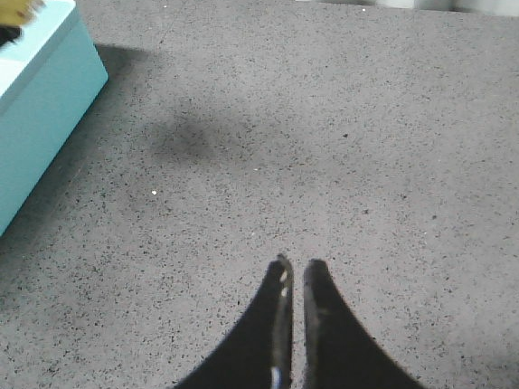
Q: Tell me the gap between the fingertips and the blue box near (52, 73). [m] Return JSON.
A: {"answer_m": 0.433}
